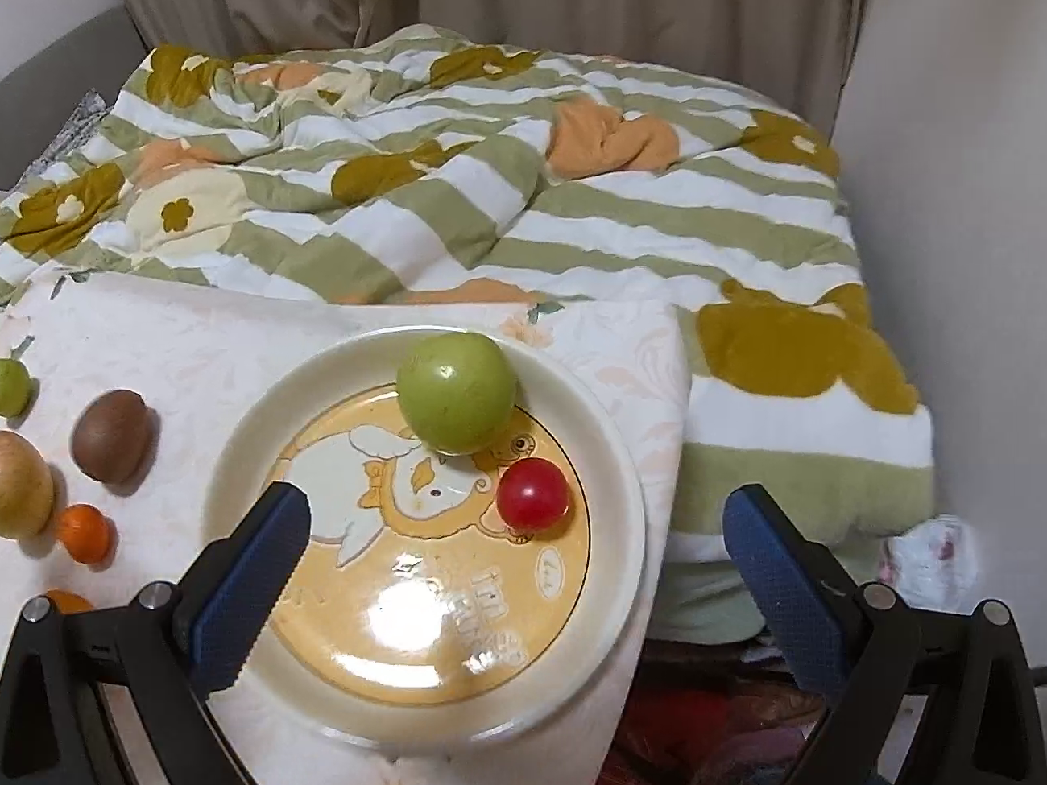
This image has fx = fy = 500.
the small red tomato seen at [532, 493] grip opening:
32 mm
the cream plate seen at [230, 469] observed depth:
210 mm
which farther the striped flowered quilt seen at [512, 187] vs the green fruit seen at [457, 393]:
the striped flowered quilt
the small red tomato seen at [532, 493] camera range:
199 mm
